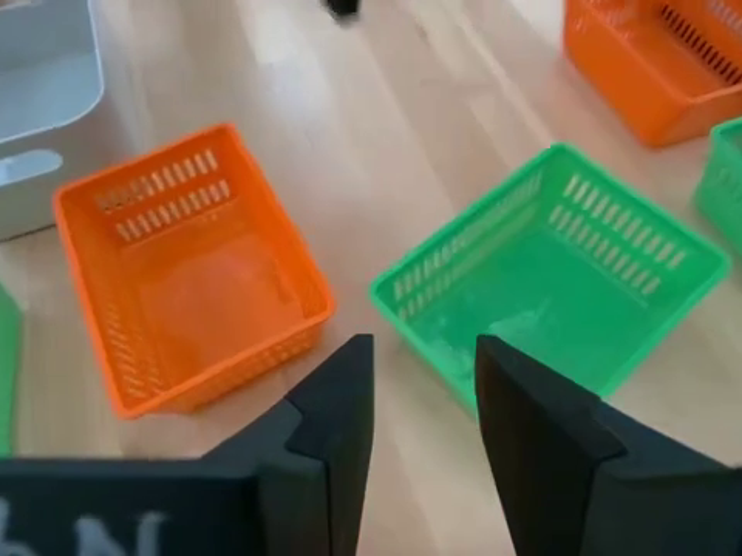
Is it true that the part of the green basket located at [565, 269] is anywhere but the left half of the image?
Yes
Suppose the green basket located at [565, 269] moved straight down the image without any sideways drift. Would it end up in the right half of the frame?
Yes
